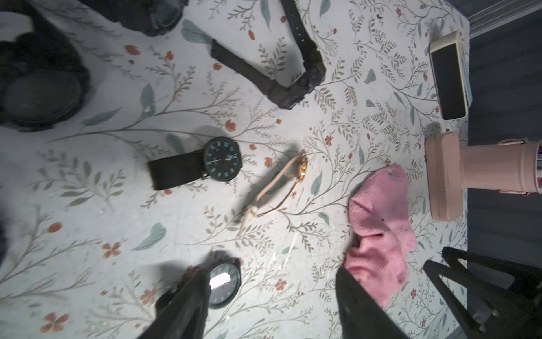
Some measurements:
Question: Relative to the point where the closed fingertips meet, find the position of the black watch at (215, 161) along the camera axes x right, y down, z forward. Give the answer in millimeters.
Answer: (-51, -57, 82)

